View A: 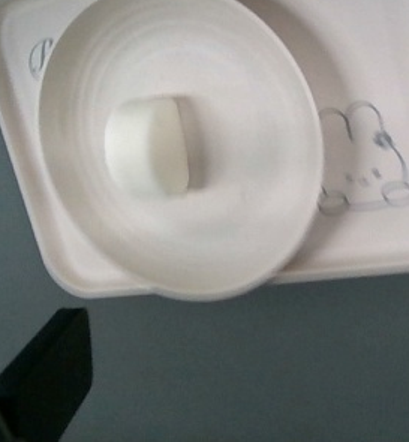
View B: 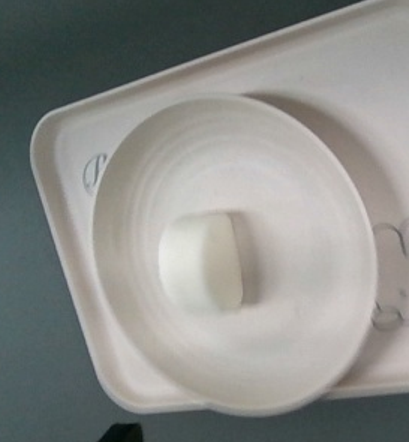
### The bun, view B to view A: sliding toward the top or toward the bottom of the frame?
Toward the top.

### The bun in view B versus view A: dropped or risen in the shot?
Dropped.

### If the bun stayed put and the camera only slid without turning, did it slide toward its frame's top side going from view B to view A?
No.

